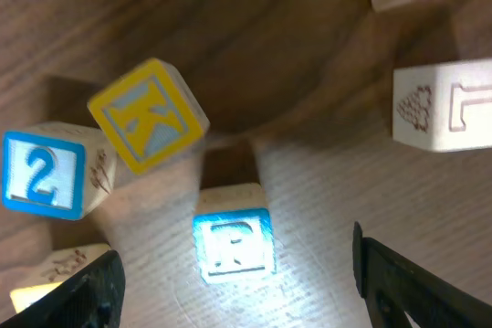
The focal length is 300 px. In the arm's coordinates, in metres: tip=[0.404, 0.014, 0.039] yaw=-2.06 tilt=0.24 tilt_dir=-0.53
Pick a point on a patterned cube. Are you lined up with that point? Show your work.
Patterned cube: pixel (232, 225)
Where the gripper would land: (232, 245)
Error right in the image ≈ 0.000 m
Error up in the image ≈ 0.008 m
Image right, in the arm's axes = (cos(yaw), sin(yaw)) = (cos(-2.06), sin(-2.06)) = (-0.470, -0.883)
Image up, in the arm's axes = (-sin(yaw), cos(yaw)) = (0.883, -0.470)
Move = error right · image right + error up · image up = 0.000 · (-0.470, -0.883) + 0.008 · (0.883, -0.470) = (0.007, -0.004) m
New position = tip + move = (0.404, 0.014) + (0.007, -0.004) = (0.411, 0.010) m
Distance to move = √(0.007² + (-0.004)²) = 0.008 m
Lined up (within 0.02 m)? 0.008 < 0.02, so yes
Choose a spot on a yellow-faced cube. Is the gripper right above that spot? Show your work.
Yellow-faced cube: pixel (66, 260)
Where the gripper would land: (232, 245)
Error right in the image ≈ -0.076 m
Error up in the image ≈ -0.018 m
Image right, in the arm's axes = (cos(yaw), sin(yaw)) = (cos(-2.06), sin(-2.06)) = (-0.470, -0.883)
Image up, in the arm's axes = (-sin(yaw), cos(yaw)) = (0.883, -0.470)
Move = error right · image right + error up · image up = -0.076 · (-0.470, -0.883) + (-0.018) · (0.883, -0.470) = (0.020, 0.076) m
New position = tip + move = (0.404, 0.014) + (0.020, 0.076) = (0.424, 0.090) m
Distance to move = √(0.020² + 0.076²) = 0.079 m
Lined up (within 0.02 m)? 0.079 ≥ 0.02, so no
